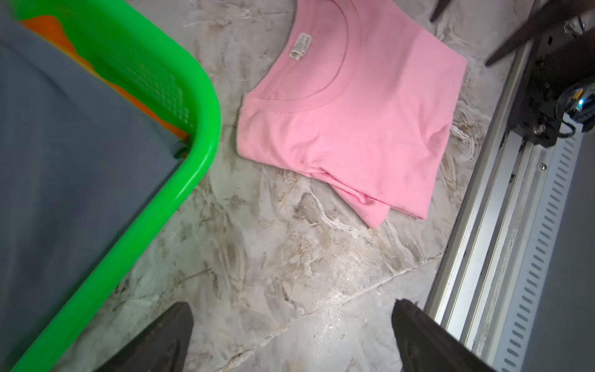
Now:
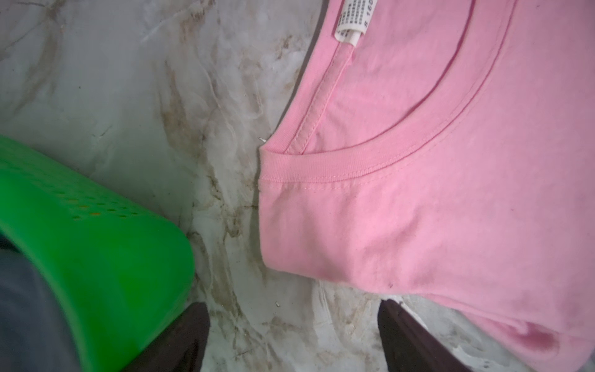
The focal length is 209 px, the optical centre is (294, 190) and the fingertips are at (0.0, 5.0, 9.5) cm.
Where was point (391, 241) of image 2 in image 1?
[305, 144]
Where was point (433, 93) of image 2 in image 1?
[328, 86]
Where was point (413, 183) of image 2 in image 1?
[317, 120]
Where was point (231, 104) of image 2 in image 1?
[230, 70]
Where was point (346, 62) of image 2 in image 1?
[293, 66]
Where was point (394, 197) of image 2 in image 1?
[308, 125]
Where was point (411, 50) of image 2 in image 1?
[320, 68]
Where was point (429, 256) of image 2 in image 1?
[321, 153]
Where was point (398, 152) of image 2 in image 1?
[311, 106]
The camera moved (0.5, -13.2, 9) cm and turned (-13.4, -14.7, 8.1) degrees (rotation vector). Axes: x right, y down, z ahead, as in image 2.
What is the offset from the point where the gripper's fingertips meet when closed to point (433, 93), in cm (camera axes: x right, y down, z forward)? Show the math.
Same point in image 1: (328, 86)
Lens distortion: small, but non-square pixels can throw off triangulation
Estimated depth ≈ 11.6 cm
Right of the camera ≈ 7.7 cm
Down from the camera ≈ -5.1 cm
Offset = (right, down, depth) − fingertips = (7.7, -5.1, 11.6) − (0.0, 5.0, 9.5) = (7.7, -10.1, 2.1) cm
Between the fingers? no
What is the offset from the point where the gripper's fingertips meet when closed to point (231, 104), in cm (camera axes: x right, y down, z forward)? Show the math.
Same point in image 1: (230, 70)
Lens distortion: small, but non-square pixels can throw off triangulation
Estimated depth ≈ 14.3 cm
Right of the camera ≈ -4.4 cm
Down from the camera ≈ -5.6 cm
Offset = (right, down, depth) − fingertips = (-4.4, -5.6, 14.3) − (0.0, 5.0, 9.5) = (-4.4, -10.6, 4.8) cm
Between the fingers? no
